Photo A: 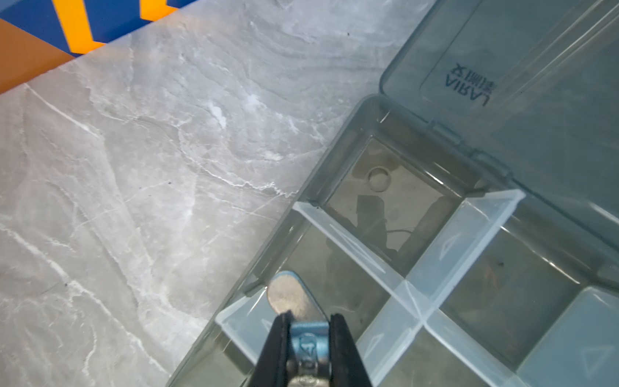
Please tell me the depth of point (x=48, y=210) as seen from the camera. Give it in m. 0.234
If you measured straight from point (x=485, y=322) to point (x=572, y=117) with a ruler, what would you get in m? 0.122
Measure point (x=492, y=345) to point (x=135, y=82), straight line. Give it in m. 0.323
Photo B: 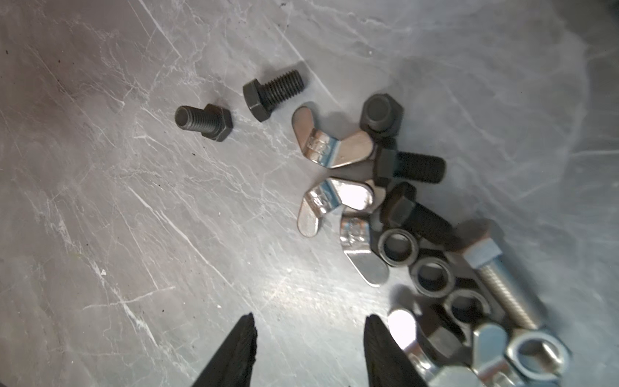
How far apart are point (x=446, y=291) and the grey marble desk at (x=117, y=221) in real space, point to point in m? 0.265
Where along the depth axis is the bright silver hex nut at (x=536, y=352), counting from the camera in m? 0.122
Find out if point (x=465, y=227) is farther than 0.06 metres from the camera Yes.
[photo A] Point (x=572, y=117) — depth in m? 0.141
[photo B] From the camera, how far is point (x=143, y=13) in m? 0.189
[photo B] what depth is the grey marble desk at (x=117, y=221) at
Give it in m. 0.226
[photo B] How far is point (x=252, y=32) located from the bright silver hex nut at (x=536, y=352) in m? 0.230
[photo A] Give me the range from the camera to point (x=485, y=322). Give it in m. 0.147
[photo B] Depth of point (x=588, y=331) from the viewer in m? 0.120
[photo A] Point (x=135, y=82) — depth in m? 0.218
